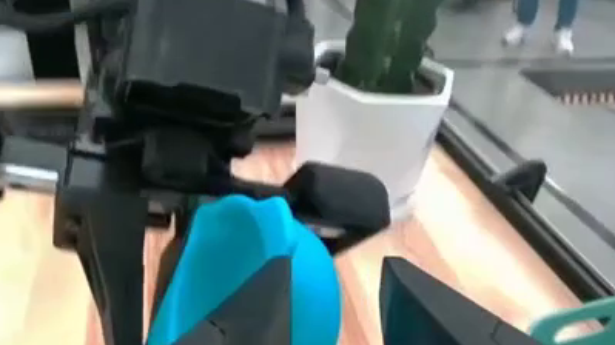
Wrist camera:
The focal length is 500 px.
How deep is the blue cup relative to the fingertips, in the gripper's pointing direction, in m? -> Around 0.023 m.
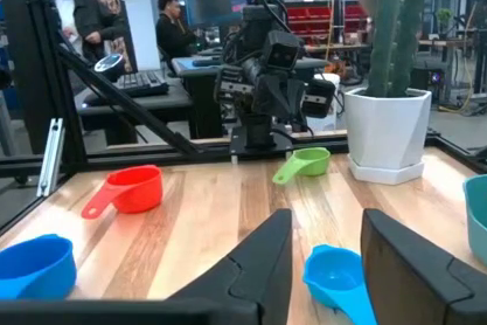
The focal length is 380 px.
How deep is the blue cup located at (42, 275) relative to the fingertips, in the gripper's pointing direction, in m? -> Around 0.202 m.
